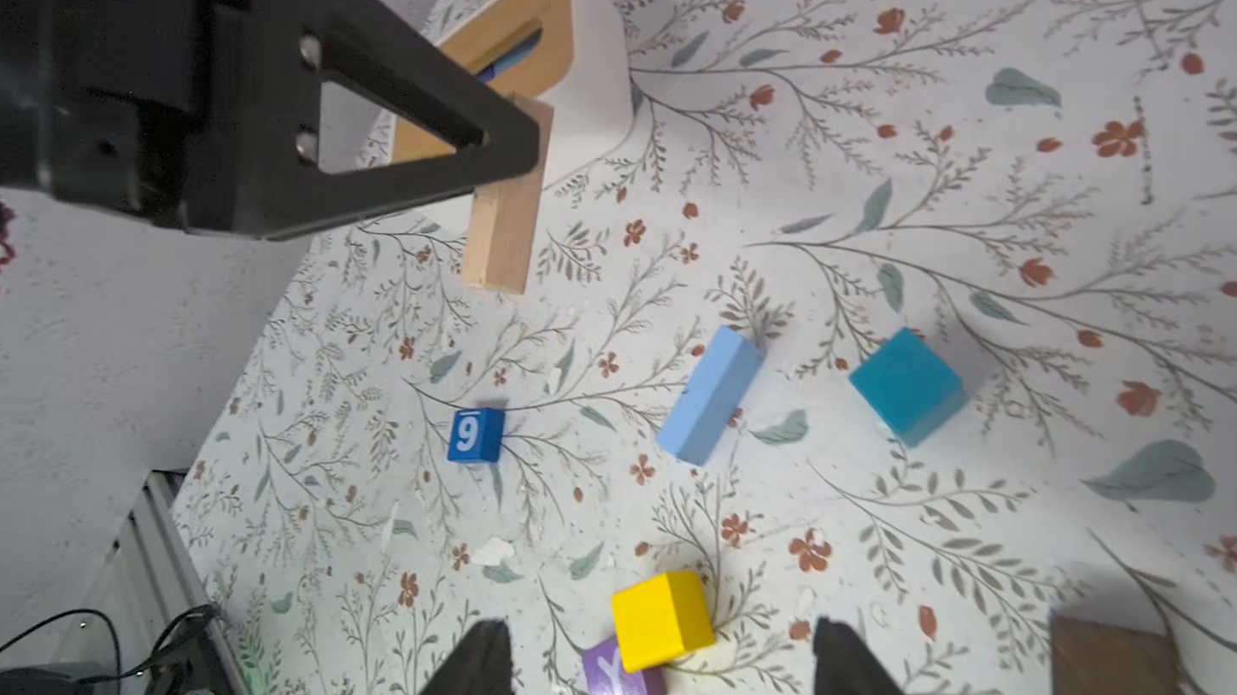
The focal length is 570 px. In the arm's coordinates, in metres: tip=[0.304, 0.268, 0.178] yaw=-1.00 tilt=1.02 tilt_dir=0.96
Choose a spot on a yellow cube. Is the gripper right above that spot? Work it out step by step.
Yellow cube: at (664, 625)
Where the gripper would land: (880, 632)
Error right in the image ≈ -0.078 m
Error up in the image ≈ 0.003 m
Image right, in the arm's axes = (cos(yaw), sin(yaw)) = (cos(-1.00), sin(-1.00)) = (0.540, -0.841)
Image up, in the arm's axes = (-sin(yaw), cos(yaw)) = (0.841, 0.540)
Move = error right × image right + error up × image up = -0.078 × (0.540, -0.841) + 0.003 × (0.841, 0.540) = (-0.040, 0.067) m
New position = tip + move = (0.304, 0.268) + (-0.040, 0.067) = (0.264, 0.335) m
Length of the move = √((-0.040)² + 0.067²) = 0.078 m
Lined up (within 0.02 m)? 0.078 ≥ 0.02, so no
